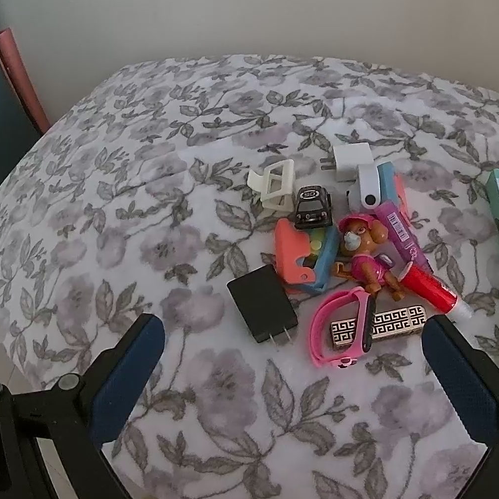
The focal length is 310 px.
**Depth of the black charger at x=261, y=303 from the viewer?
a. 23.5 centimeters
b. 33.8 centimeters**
a.

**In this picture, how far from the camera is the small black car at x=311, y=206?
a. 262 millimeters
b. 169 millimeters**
a.

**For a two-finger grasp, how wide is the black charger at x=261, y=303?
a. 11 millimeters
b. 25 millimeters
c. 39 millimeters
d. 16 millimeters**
c.

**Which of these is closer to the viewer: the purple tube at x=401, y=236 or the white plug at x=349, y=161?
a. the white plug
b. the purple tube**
b.

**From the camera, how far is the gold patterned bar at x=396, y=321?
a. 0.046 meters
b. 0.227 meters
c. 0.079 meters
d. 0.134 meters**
b.

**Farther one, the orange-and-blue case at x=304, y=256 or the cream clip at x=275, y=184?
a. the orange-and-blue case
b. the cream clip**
b.

